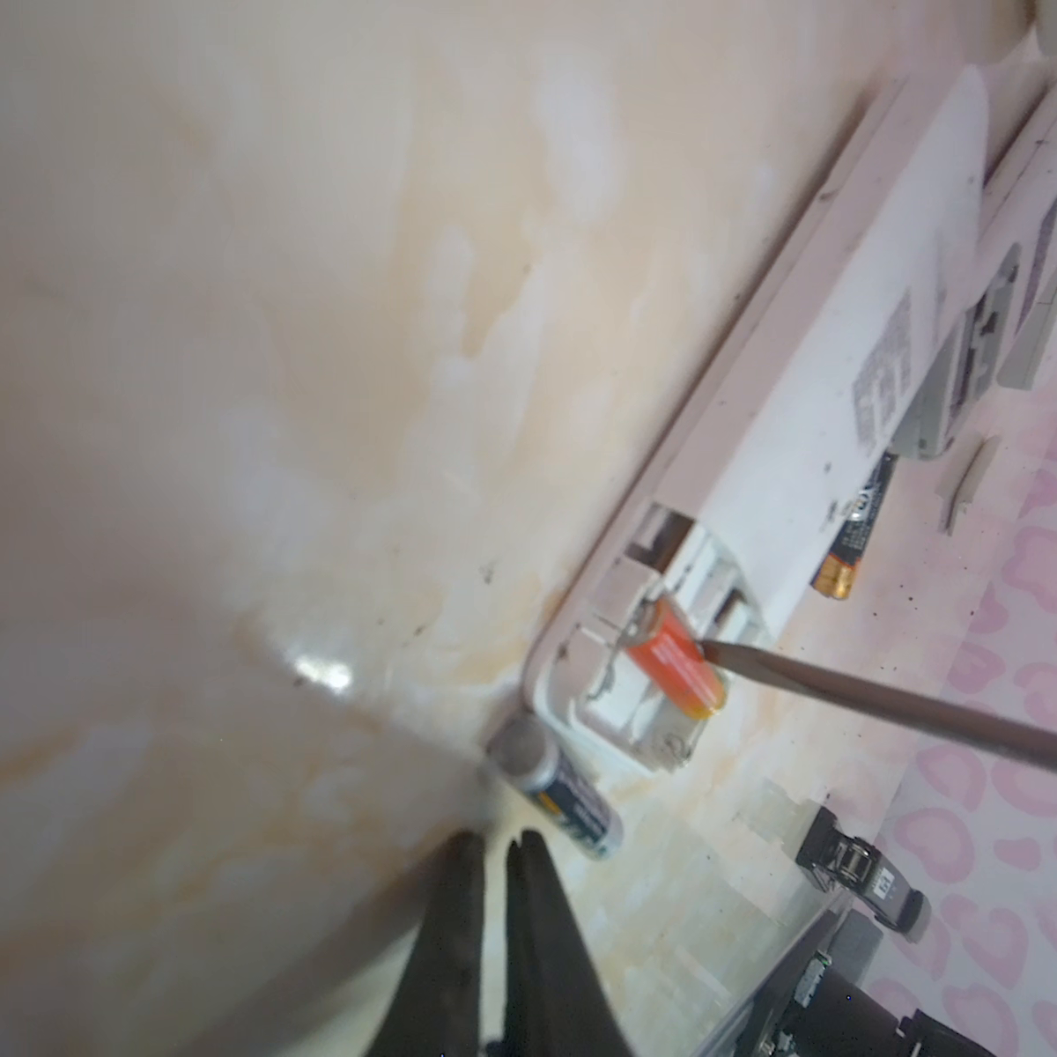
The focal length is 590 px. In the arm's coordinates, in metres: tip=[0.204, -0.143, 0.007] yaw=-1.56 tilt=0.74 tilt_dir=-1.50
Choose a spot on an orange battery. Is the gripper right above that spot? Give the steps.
Orange battery: pixel (660, 647)
Where the gripper would land: (470, 850)
Gap right in the image ≈ 0.027 m
Gap up in the image ≈ 0.032 m
Image right, in the arm's axes = (cos(yaw), sin(yaw)) = (cos(-1.56), sin(-1.56)) = (0.011, -1.000)
Image up, in the arm's axes = (-sin(yaw), cos(yaw)) = (1.000, 0.011)
Move = gap right × image right + gap up × image up = 0.027 × (0.011, -1.000) + 0.032 × (1.000, 0.011) = (0.032, -0.027) m
New position = tip + move = (0.204, -0.143) + (0.032, -0.027) = (0.236, -0.170) m
Length of the move = √(0.032² + (-0.027)²) = 0.042 m
Lined up (within 0.02 m)? 0.042 ≥ 0.02, so no
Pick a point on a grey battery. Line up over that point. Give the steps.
Grey battery: pixel (525, 750)
Where the gripper would land: (470, 850)
Gap right in the image ≈ 0.006 m
Gap up in the image ≈ 0.020 m
Image right, in the arm's axes = (cos(yaw), sin(yaw)) = (cos(-1.56), sin(-1.56)) = (0.011, -1.000)
Image up, in the arm's axes = (-sin(yaw), cos(yaw)) = (1.000, 0.011)
Move = gap right × image right + gap up × image up = 0.006 × (0.011, -1.000) + 0.020 × (1.000, 0.011) = (0.020, -0.006) m
New position = tip + move = (0.204, -0.143) + (0.020, -0.006) = (0.224, -0.149) m
Length of the move = √(0.020² + (-0.006)²) = 0.021 m
Already lined up (within 0.02 m)? 0.021 ≥ 0.02, so no
